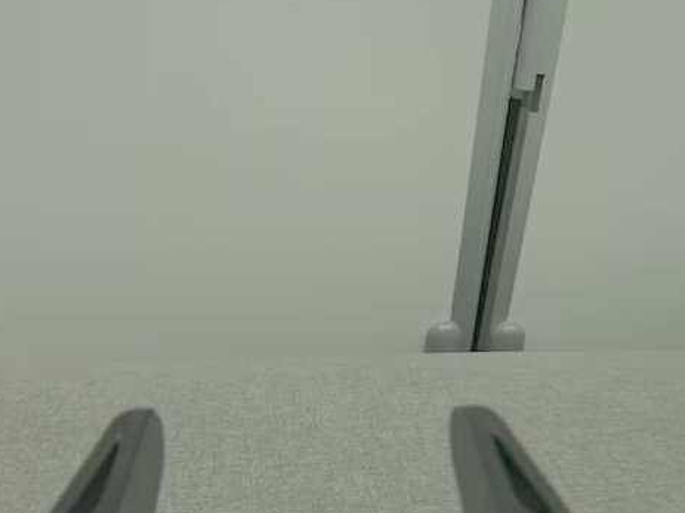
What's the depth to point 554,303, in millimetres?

851 millimetres

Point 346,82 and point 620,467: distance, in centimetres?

49.1 centimetres

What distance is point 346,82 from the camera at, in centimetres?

74.1 centimetres

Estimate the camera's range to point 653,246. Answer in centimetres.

83.3 centimetres

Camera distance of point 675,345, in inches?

34.7 inches

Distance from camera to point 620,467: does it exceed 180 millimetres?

yes

